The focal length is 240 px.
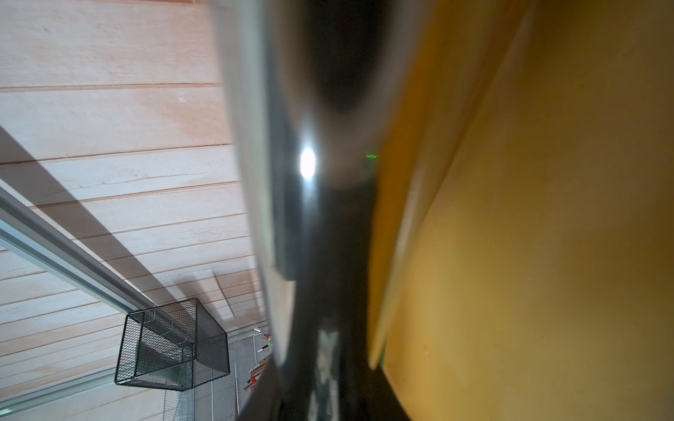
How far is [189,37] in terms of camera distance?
0.219 meters

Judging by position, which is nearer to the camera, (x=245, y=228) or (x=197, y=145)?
(x=197, y=145)

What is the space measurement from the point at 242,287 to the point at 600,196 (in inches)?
26.60

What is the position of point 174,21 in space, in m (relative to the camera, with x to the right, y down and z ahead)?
(-0.131, -0.154, 0.208)

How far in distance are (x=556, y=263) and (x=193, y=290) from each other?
658 millimetres

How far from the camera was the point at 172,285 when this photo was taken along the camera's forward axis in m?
0.533

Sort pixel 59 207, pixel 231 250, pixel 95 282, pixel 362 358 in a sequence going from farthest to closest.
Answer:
1. pixel 231 250
2. pixel 95 282
3. pixel 59 207
4. pixel 362 358

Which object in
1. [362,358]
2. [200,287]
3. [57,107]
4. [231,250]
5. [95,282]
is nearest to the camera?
[362,358]

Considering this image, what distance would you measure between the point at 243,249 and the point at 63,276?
260mm

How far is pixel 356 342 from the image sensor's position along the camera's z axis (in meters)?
0.071

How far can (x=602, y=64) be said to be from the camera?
6.6 cm

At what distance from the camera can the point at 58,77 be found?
21.4 centimetres

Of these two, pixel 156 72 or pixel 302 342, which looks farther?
pixel 156 72

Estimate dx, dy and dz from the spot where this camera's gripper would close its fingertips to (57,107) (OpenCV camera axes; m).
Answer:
(-0.261, -0.142, 0.135)

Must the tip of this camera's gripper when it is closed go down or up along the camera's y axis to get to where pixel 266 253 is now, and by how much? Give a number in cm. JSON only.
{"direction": "up", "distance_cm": 3.1}

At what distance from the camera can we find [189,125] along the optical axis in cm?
27.8

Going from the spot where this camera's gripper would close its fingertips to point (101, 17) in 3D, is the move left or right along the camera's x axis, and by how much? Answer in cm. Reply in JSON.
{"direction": "left", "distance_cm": 18.3}

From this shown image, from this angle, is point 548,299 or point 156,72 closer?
point 548,299

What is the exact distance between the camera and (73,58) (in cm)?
20.7

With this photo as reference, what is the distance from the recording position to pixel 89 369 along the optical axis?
0.744 m

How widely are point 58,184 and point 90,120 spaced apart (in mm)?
106

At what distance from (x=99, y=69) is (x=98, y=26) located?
0.120 ft

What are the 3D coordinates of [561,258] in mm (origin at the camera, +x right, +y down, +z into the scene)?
(83, 17, 82)

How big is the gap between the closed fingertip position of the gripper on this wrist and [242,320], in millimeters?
833

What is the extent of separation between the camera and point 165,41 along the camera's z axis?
216 millimetres

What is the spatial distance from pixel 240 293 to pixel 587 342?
27.08 inches

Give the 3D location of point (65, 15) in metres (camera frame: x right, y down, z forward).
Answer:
(-0.206, -0.143, 0.187)
